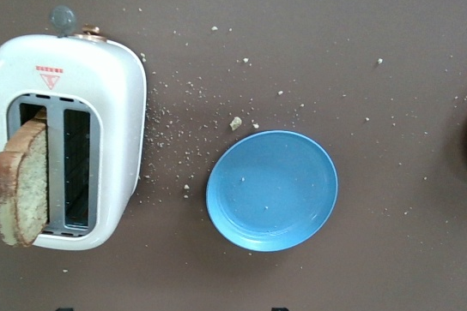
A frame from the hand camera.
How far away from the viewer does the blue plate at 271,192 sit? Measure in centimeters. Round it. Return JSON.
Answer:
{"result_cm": 52}
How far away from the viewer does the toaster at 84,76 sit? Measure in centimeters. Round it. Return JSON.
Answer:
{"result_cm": 30}
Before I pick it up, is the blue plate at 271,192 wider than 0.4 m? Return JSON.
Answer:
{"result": false}
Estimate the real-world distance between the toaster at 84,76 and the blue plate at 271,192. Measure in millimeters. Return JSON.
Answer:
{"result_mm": 328}
